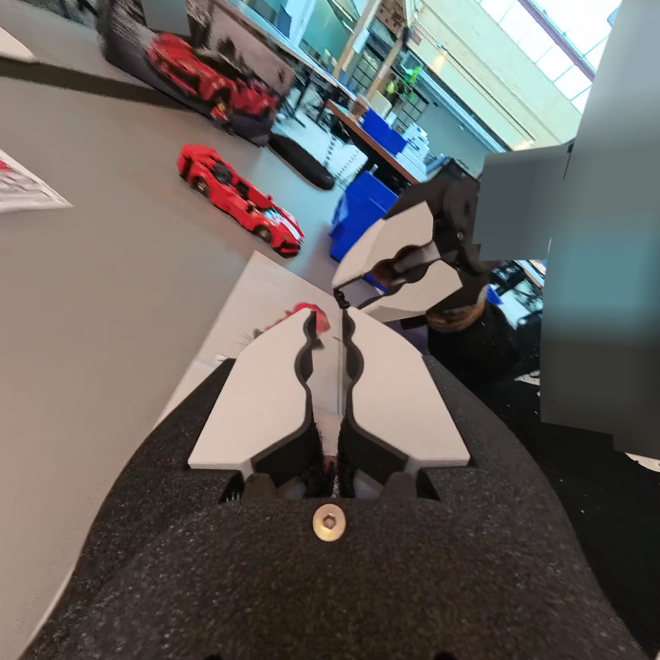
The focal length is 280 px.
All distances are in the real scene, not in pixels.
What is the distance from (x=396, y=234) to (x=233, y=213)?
23.7 cm

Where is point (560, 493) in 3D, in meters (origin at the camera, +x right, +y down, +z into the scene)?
(0.171, 0.121, 0.205)

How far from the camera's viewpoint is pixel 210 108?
500mm

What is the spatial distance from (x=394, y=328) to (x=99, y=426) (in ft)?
1.140

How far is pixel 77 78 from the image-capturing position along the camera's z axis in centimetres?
34.0

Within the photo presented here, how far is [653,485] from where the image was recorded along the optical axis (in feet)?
0.594

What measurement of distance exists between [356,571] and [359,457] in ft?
0.103

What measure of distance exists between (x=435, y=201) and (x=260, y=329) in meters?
0.176

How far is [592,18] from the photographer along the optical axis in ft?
13.844

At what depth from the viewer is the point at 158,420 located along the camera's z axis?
0.161m

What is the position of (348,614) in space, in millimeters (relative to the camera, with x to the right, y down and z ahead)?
(3, 41, 40)

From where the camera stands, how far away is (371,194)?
0.548m

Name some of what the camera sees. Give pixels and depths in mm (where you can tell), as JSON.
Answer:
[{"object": "red Lego car", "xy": [239, 198]}, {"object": "grey table", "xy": [107, 285], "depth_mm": 194}]

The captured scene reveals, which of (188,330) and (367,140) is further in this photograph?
(367,140)

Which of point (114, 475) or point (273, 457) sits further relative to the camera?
point (114, 475)

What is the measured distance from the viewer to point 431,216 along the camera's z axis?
0.196 meters

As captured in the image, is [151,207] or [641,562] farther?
[151,207]

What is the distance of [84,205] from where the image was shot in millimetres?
227
